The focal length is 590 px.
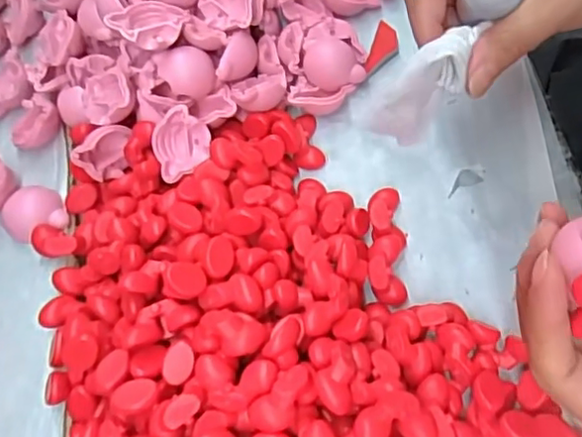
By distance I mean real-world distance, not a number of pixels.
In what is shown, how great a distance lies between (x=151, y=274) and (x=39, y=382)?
81mm

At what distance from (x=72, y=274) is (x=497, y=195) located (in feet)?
0.68

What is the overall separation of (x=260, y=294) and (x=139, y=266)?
2.21 inches

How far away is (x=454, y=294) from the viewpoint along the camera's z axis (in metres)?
0.28

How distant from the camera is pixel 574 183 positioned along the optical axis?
0.27 m

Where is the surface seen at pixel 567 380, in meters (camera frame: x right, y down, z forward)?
(0.086, 0.049, 0.181)

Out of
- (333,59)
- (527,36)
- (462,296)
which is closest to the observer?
(527,36)

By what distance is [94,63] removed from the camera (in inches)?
13.12

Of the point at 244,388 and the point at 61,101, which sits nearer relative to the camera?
the point at 244,388

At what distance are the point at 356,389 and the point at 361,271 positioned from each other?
5.4 cm

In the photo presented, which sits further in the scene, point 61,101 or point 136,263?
point 61,101

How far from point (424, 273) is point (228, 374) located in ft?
0.32

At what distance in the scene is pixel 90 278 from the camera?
30.9cm

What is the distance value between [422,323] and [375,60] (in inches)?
5.62

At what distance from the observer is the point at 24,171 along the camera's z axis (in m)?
0.35

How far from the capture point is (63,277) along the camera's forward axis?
31.3 centimetres

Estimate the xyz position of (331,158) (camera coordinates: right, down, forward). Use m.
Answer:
(0.023, -0.033, 0.313)

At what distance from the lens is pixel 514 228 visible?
0.895 feet

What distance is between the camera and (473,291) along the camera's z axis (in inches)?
10.71

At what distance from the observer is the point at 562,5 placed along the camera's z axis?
0.21 meters

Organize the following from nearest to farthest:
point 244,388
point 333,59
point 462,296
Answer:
point 244,388, point 462,296, point 333,59

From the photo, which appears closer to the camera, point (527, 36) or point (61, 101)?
point (527, 36)

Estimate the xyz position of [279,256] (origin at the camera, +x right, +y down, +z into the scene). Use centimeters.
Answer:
(-0.3, 1.5, 27.6)
